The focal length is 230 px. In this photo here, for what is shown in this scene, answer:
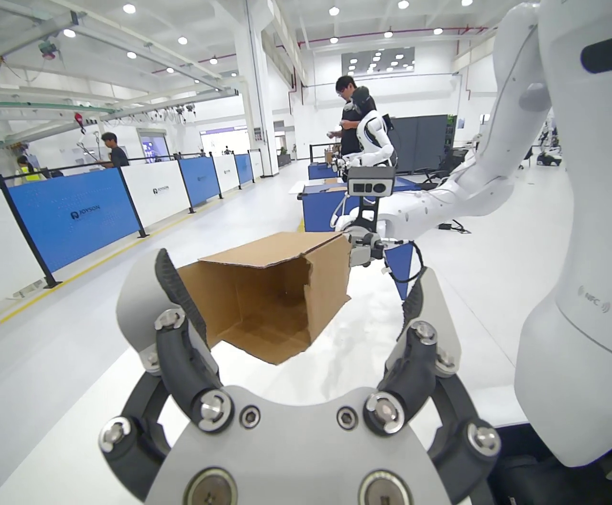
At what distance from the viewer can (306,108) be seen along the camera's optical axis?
701.3 centimetres

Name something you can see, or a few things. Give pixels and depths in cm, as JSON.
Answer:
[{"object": "white pillar", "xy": [261, 94], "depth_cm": 577.5}]

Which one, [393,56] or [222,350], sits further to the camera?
[393,56]

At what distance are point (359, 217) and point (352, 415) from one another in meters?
0.354

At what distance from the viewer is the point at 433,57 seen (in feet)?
19.195

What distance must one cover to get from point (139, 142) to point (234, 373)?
7335 millimetres

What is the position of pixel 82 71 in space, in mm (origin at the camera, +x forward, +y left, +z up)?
(4288, 4523, 3945)

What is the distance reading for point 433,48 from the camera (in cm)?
576.0

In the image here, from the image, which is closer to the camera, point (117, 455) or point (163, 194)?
point (117, 455)

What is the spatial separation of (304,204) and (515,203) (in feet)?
12.662

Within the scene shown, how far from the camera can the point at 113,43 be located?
3.427 m

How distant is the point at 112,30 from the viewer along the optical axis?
3.354 m

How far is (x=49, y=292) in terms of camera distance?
201.4 centimetres

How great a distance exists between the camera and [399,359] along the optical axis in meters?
0.077

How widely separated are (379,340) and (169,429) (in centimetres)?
38.2

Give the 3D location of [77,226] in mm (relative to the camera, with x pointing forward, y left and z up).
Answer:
(2422, 2462, 355)

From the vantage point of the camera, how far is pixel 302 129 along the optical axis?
719.3cm

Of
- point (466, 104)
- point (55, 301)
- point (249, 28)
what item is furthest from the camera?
point (466, 104)
